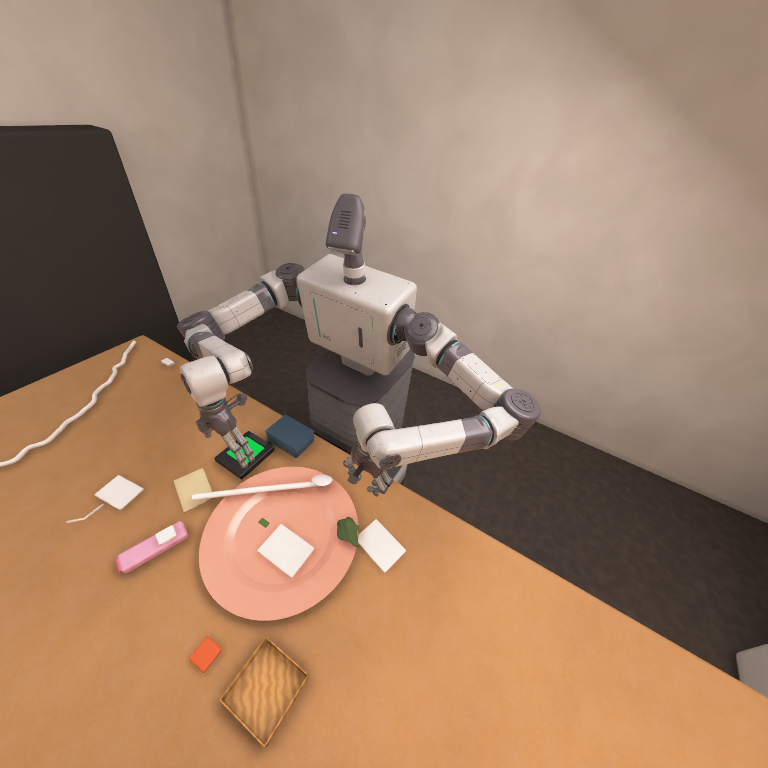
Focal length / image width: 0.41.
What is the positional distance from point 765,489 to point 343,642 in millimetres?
2497

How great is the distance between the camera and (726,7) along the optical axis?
45.96 inches

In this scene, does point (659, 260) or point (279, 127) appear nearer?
point (659, 260)

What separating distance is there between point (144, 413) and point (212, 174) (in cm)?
193.2

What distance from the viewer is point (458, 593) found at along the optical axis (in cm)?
92.2

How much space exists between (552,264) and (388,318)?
1.37m

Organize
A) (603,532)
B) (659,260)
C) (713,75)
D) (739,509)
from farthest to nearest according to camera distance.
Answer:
(739,509)
(603,532)
(659,260)
(713,75)

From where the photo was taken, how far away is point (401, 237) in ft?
7.38

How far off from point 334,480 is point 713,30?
2.06 metres

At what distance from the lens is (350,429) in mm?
1286

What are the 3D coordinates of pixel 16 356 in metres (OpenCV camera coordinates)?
(-1.836, -0.137, 1.697)

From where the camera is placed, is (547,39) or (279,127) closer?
(547,39)

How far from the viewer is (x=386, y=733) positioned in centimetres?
71.1

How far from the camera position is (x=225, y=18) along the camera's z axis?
2062 mm

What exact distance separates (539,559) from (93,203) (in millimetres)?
2886

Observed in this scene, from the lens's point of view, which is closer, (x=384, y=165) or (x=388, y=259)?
(x=384, y=165)

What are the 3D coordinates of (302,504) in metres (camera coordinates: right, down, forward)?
(-0.256, 0.379, 1.067)

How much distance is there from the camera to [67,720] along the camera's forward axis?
0.69 metres

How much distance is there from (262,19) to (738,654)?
4.00 meters

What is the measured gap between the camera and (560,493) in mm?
2030

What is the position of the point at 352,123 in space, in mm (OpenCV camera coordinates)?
(-188, -1551, 2023)

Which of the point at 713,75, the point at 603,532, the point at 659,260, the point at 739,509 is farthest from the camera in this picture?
the point at 739,509

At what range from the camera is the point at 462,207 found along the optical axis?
1952 mm
